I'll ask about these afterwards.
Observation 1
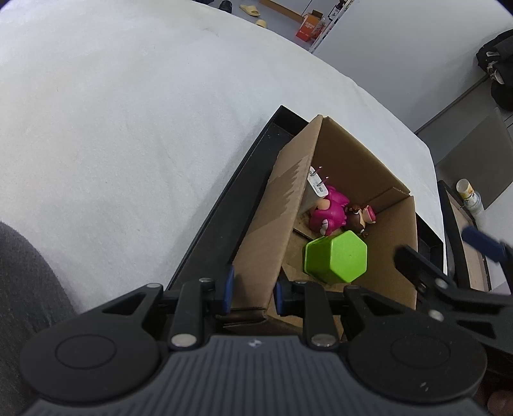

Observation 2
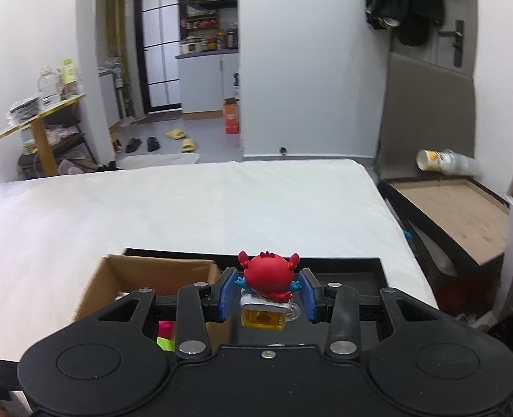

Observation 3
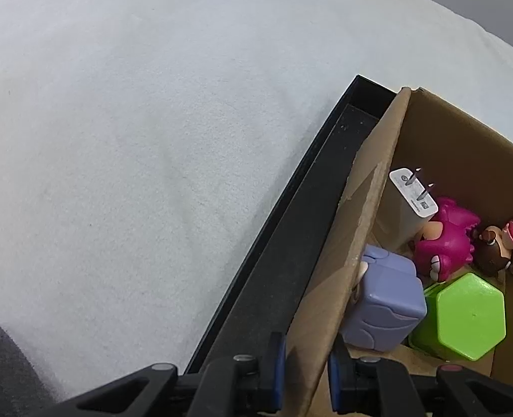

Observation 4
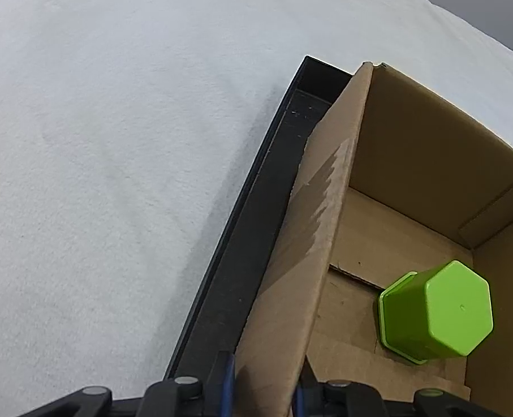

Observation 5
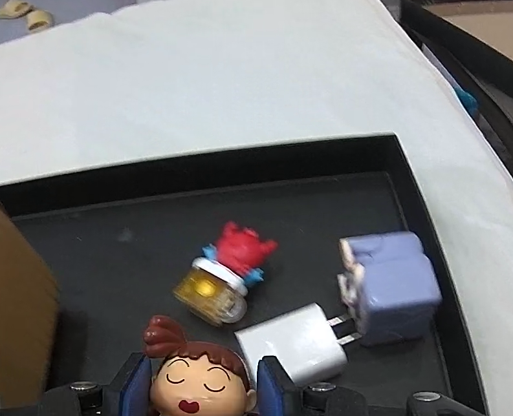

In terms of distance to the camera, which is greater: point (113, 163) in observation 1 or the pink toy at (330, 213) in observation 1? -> pink toy at (330, 213) in observation 1
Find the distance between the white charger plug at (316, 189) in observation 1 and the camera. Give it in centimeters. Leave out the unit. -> 23.0
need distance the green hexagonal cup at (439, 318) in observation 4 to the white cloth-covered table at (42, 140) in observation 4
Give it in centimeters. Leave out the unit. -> 25.3
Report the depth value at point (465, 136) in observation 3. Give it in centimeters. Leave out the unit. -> 21.4
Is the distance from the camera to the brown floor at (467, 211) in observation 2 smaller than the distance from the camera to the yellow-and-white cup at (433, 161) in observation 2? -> yes
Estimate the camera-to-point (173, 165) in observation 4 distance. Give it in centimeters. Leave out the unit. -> 25.8
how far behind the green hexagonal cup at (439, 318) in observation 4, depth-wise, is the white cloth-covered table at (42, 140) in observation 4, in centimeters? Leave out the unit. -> 6.0
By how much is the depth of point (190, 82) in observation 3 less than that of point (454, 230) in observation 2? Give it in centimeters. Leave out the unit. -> 12.0
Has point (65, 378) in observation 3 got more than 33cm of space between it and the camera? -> no
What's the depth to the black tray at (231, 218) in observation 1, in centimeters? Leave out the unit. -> 24.9
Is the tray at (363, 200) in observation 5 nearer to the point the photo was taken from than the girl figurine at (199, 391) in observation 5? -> no
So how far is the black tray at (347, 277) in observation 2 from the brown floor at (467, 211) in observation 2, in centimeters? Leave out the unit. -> 44.0
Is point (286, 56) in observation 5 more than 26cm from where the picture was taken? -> yes
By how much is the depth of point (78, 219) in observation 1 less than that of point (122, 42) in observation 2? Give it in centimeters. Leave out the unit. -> 217.4
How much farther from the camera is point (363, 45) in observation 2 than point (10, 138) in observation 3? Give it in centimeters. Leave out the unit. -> 87.4
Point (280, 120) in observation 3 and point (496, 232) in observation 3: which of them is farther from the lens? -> point (280, 120) in observation 3
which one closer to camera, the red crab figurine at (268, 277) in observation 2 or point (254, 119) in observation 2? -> red crab figurine at (268, 277) in observation 2
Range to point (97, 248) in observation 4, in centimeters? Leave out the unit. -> 21.5
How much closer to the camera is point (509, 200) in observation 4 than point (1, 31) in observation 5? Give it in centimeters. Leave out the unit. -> 148.4
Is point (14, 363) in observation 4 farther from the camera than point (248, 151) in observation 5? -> no
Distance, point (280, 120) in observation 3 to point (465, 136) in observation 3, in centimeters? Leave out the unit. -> 14.4
